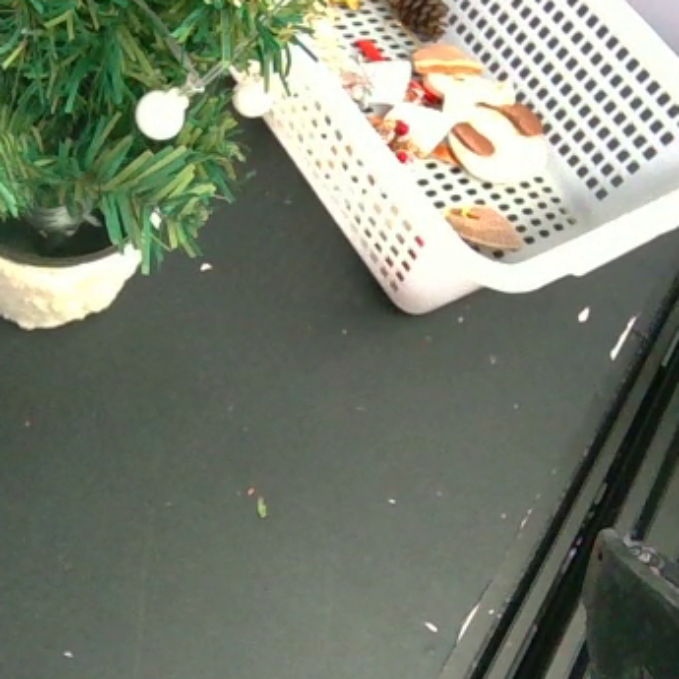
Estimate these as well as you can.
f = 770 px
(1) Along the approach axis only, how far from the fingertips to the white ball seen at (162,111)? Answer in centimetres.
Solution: 17.4 cm
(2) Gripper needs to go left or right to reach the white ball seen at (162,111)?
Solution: Left
